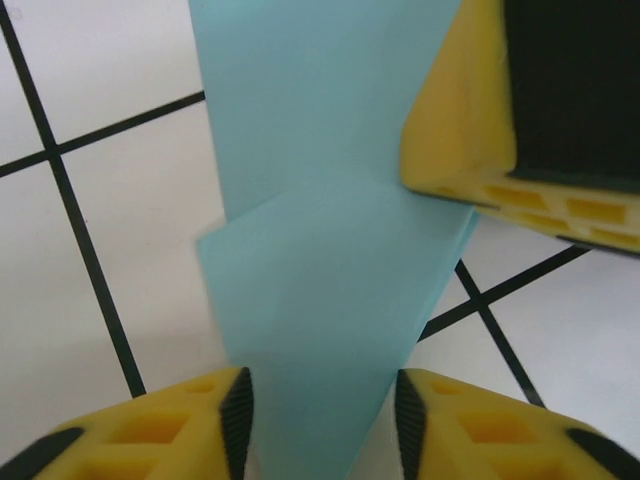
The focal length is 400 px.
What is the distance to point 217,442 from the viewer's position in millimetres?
67

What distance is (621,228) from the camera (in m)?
0.06

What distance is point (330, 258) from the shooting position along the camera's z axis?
0.12 m

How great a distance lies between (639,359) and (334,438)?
9.5 cm

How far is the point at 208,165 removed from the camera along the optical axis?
126mm

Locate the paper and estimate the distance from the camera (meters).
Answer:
(320, 270), 0.117 meters

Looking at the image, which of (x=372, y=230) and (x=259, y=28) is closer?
(x=372, y=230)

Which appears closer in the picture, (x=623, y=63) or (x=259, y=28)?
(x=623, y=63)

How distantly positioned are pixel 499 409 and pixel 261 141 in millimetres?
99

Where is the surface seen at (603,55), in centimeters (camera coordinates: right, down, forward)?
(3.4, -2.2, 4.7)

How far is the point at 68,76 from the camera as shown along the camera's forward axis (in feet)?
0.43

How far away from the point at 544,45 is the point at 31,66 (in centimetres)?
15.4

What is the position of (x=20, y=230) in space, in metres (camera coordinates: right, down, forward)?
(-0.090, -0.004, 0.118)

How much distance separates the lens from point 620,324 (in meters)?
0.12

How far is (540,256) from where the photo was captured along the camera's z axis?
12.5cm

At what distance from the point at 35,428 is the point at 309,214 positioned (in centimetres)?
9.5

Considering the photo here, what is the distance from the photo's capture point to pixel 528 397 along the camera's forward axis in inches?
4.48
